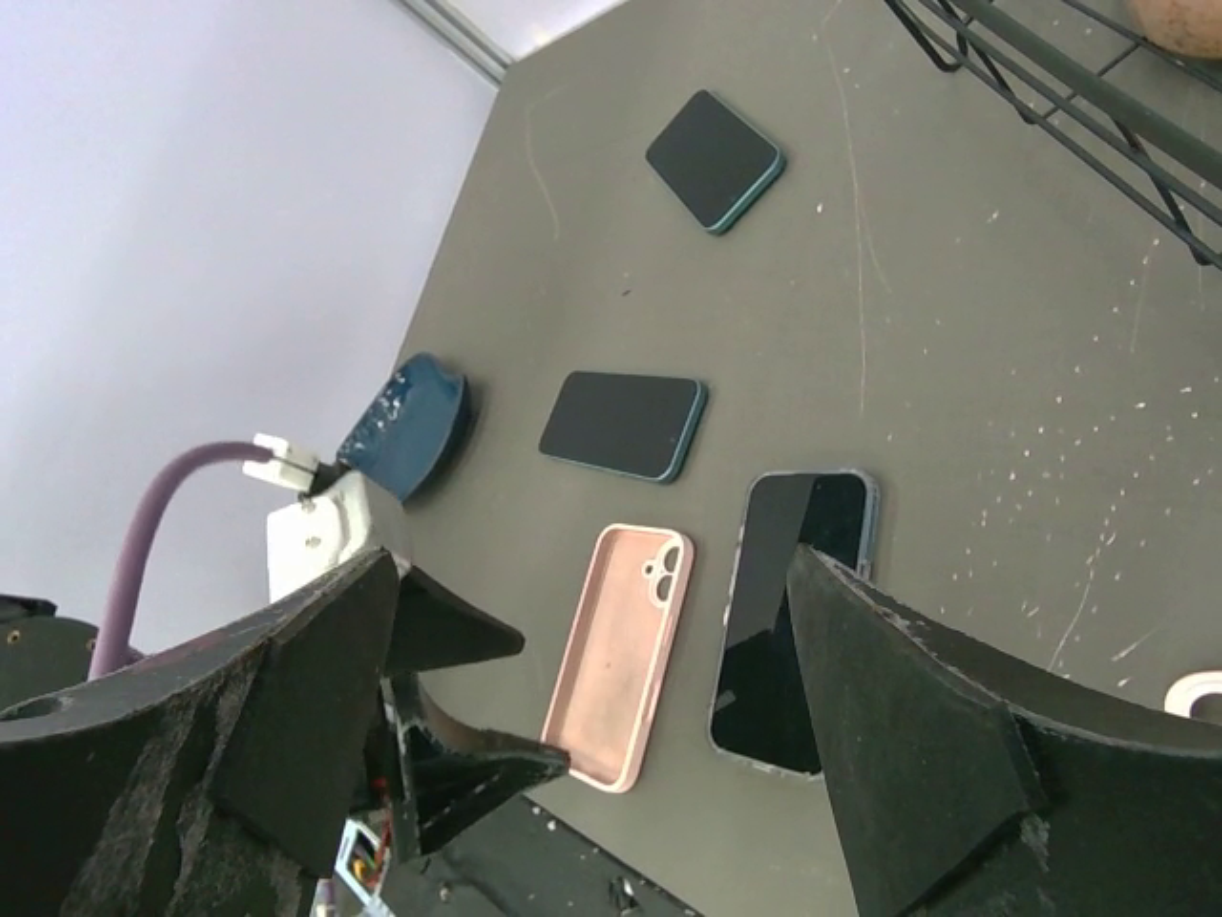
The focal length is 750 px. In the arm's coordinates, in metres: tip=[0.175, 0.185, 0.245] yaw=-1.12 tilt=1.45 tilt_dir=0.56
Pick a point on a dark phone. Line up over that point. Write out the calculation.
Dark phone: pixel (821, 511)
Where the gripper would land: (1003, 735)
Offset right in the picture ≈ -0.056 m
Offset up in the picture ≈ 0.116 m
Picture right, in the arm's axes = (cos(yaw), sin(yaw)) = (cos(-1.12), sin(-1.12)) = (0.436, -0.900)
Picture up, in the arm's axes = (-sin(yaw), cos(yaw)) = (0.900, 0.436)
Move = offset right * picture right + offset up * picture up = -0.056 * (0.436, -0.900) + 0.116 * (0.900, 0.436) = (0.080, 0.101) m
Target = tip + move = (0.175, 0.185) + (0.080, 0.101) = (0.255, 0.286) m
Length of the move = sqrt(0.080^2 + 0.101^2) = 0.129 m
Already lined up (within 0.02 m)? 0.129 >= 0.02, so no
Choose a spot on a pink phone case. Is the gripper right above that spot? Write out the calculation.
Pink phone case: pixel (608, 682)
Where the gripper would land: (1003, 735)
Offset right in the picture ≈ -0.216 m
Offset up in the picture ≈ 0.060 m
Picture right, in the arm's axes = (cos(yaw), sin(yaw)) = (cos(-1.12), sin(-1.12)) = (0.436, -0.900)
Picture up, in the arm's axes = (-sin(yaw), cos(yaw)) = (0.900, 0.436)
Move = offset right * picture right + offset up * picture up = -0.216 * (0.436, -0.900) + 0.060 * (0.900, 0.436) = (-0.040, 0.221) m
Target = tip + move = (0.175, 0.185) + (-0.040, 0.221) = (0.135, 0.406) m
Length of the move = sqrt((-0.040)^2 + 0.221^2) = 0.225 m
Lined up (within 0.02 m)? 0.225 >= 0.02, so no
